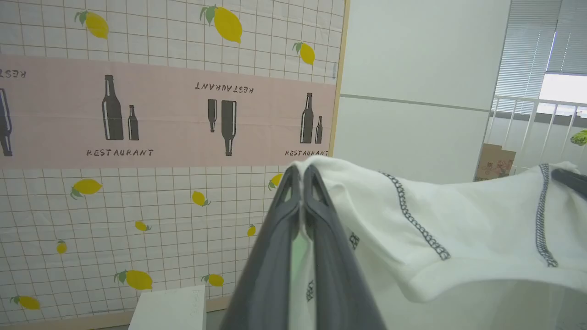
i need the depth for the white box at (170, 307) approx. 0.748 m
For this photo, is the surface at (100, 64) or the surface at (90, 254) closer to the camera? the surface at (100, 64)
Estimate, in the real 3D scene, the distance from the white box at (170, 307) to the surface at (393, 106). approx. 1.278 m
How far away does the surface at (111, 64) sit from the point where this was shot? approx. 0.589 m
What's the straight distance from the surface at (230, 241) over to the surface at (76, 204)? approx. 0.488 m
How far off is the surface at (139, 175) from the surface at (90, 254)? approx. 0.314 m
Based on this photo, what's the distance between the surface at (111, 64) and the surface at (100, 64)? approx. 0.027 m
